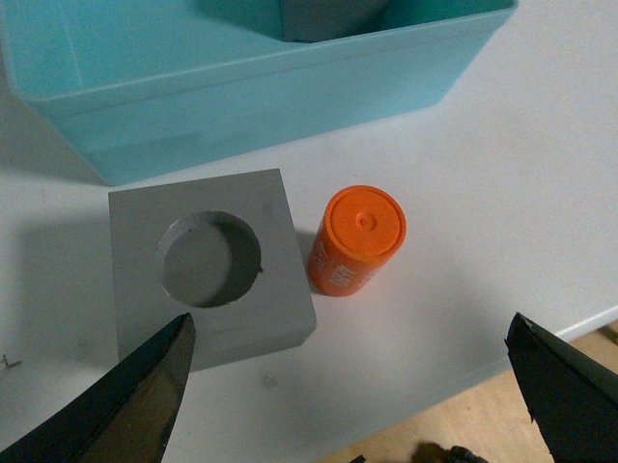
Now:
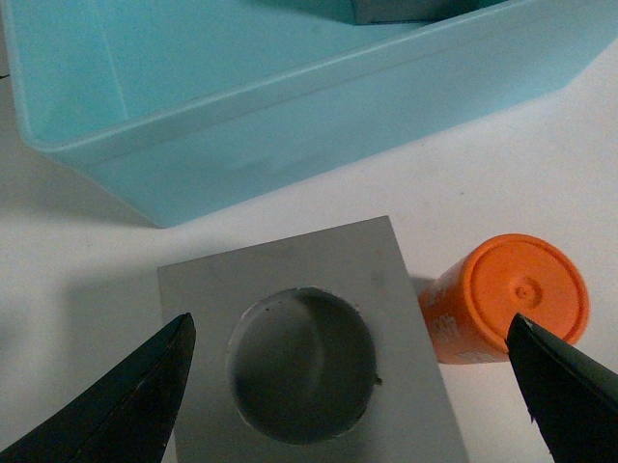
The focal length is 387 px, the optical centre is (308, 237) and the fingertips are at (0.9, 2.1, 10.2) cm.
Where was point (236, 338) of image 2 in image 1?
[164, 242]
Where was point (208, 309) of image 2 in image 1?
[144, 221]
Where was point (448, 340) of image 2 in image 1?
[323, 264]
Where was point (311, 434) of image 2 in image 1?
[213, 303]
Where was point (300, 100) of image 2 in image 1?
[225, 86]
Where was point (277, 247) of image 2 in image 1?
[199, 183]
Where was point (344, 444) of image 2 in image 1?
[234, 307]
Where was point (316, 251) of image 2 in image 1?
[227, 187]
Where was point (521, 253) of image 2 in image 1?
[366, 197]
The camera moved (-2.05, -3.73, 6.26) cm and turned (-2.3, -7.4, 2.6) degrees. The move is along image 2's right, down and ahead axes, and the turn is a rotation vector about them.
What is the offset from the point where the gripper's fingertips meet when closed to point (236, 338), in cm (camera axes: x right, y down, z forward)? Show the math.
Match in image 1: (164, 242)
Lens distortion: small
With the camera's turn undone = (164, 242) rotated by (2.3, 7.4, -2.6) degrees = (219, 232)
Disparity in y = 232 - 338 = -106 px
Pixels from centre = 232 - 237 = -5 px
Depth = (focal length * move down - pixels from centre * move ahead) / disparity = (387 * (-3.73) - (-5) * 6.26) / (-106) = (-1443.51 - (-31.3)) / (-106) = -1412.21 / (-106) = 13.3 cm
Right of the camera = (x - centre x) * depth / focal length = (236 - 308) * 13.3 / 387 = -2.5 cm
Down from the camera = (y - centre y) * depth / focal length = (338 - 237) * 13.3 / 387 = 3.5 cm
From the fingertips = (right, down, depth) - fingertips = (-2.5, 3.5, 13.3) - (0.9, 2.1, 10.2) = (-3.4, 1.4, 3.1) cm
Between the fingers? no
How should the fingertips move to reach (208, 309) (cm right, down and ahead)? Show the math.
Match in image 1: (144, 221)
Lens distortion: small
With the camera's turn undone = (144, 221) rotated by (2.3, 7.4, -2.6) degrees = (199, 212)
Disparity in y = 212 - 309 = -97 px
Pixels from centre = 212 - 237 = -25 px
Depth = (focal length * move down - pixels from centre * move ahead) / disparity = (387 * (-3.73) - (-25) * 6.26) / (-97) = (-1443.51 - (-156.5)) / (-97) = -1287.01 / (-97) = 13.3 cm
Right of the camera = (x - centre x) * depth / focal length = (208 - 308) * 13.3 / 387 = -3.4 cm
Down from the camera = (y - centre y) * depth / focal length = (309 - 237) * 13.3 / 387 = 2.5 cm
From the fingertips = (right, down, depth) - fingertips = (-3.4, 2.5, 13.3) - (0.9, 2.1, 10.2) = (-4.3, 0.4, 3.1) cm
Between the fingers? no
